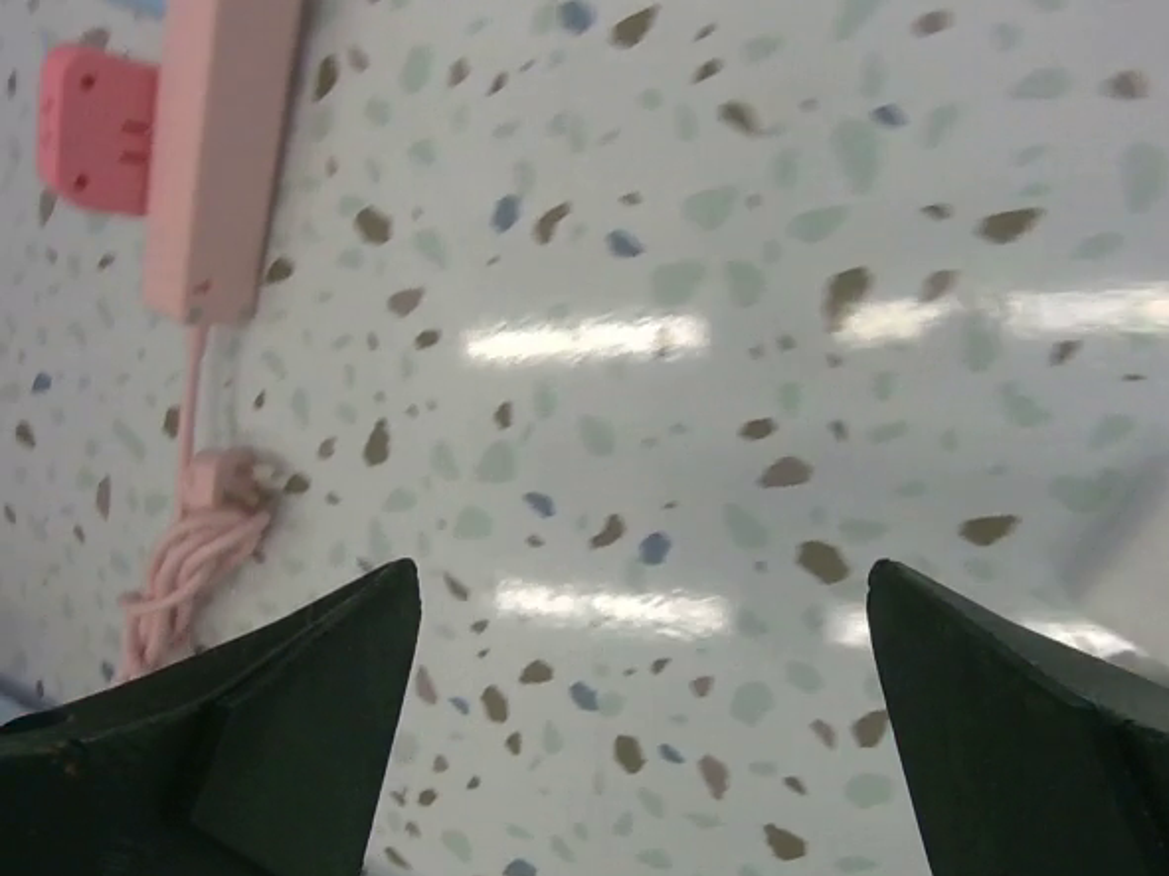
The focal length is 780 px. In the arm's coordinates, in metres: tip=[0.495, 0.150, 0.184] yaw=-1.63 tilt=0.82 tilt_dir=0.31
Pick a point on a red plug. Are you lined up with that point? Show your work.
Red plug: pixel (99, 97)
Going straight down, the gripper lands at: (803, 483)
Gap right in the picture ≈ -0.273 m
Gap up in the picture ≈ 0.153 m
Picture right, in the arm's axes = (cos(yaw), sin(yaw)) = (cos(-1.63), sin(-1.63)) = (-0.059, -0.998)
Picture up, in the arm's axes = (-sin(yaw), cos(yaw)) = (0.998, -0.059)
Move = gap right × picture right + gap up × picture up = -0.273 × (-0.059, -0.998) + 0.153 × (0.998, -0.059) = (0.169, 0.263) m
Target = tip + move = (0.495, 0.150) + (0.169, 0.263) = (0.664, 0.413) m
Length of the move = √(0.169² + 0.263²) = 0.313 m
Lined up (within 0.02 m)? 0.313 ≥ 0.02, so no
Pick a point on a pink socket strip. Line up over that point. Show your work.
Pink socket strip: pixel (173, 143)
Going straight down, the gripper lands at: (803, 483)
Gap right in the picture ≈ -0.259 m
Gap up in the picture ≈ 0.139 m
Picture right, in the arm's axes = (cos(yaw), sin(yaw)) = (cos(-1.63), sin(-1.63)) = (-0.059, -0.998)
Picture up, in the arm's axes = (-sin(yaw), cos(yaw)) = (0.998, -0.059)
Move = gap right × picture right + gap up × picture up = -0.259 × (-0.059, -0.998) + 0.139 × (0.998, -0.059) = (0.154, 0.250) m
Target = tip + move = (0.495, 0.150) + (0.154, 0.250) = (0.649, 0.400) m
Length of the move = √(0.154² + 0.250²) = 0.294 m
Lined up already (within 0.02 m)? 0.294 ≥ 0.02, so no
